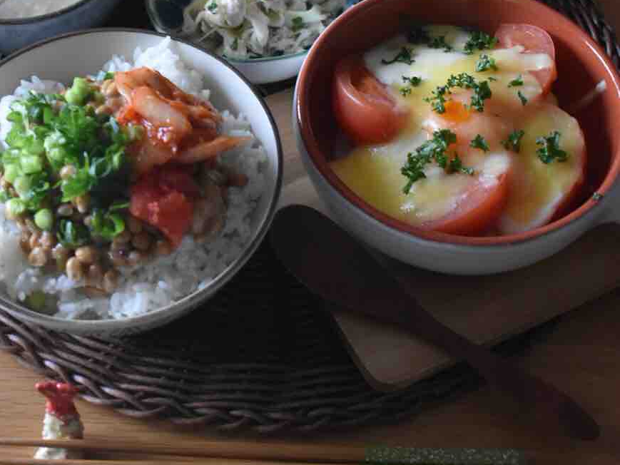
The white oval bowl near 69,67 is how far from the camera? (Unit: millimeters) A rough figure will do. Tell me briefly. Approximately 686 mm.
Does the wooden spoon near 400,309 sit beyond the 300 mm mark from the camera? Yes.
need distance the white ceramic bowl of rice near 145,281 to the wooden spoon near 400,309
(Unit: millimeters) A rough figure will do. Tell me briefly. Estimated: 107 mm.
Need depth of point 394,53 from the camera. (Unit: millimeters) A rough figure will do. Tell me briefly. Depth: 680 mm.
